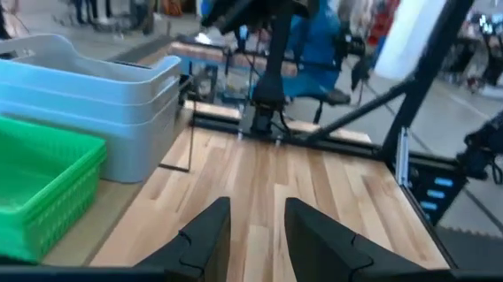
1. What left-right shift would put the TCP in line with the white bin @ (139, 142), in millimeters? Roughly is fine.
116 millimetres to the left to line up with the white bin @ (139, 142).
2. how far do the fingers have to go forward to get to the white bin @ (139, 142)
I need it in millimeters. Roughly is fine.
201 millimetres.
3. How long is a straight line from the fingertips to the green basket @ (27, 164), in millimeters? Roughly is fine.
Roughly 301 millimetres.
